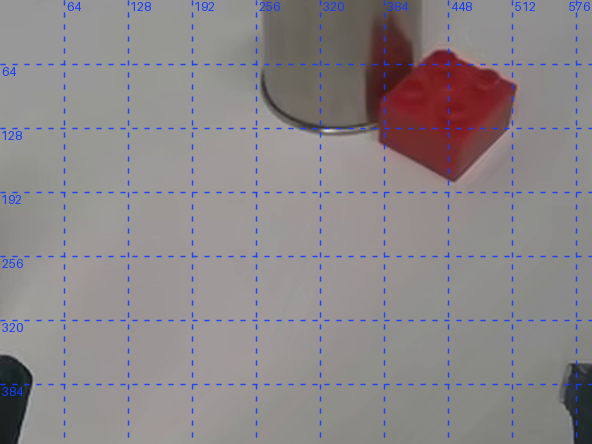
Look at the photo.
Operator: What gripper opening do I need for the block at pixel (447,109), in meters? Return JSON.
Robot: {"result_m": 0.036}
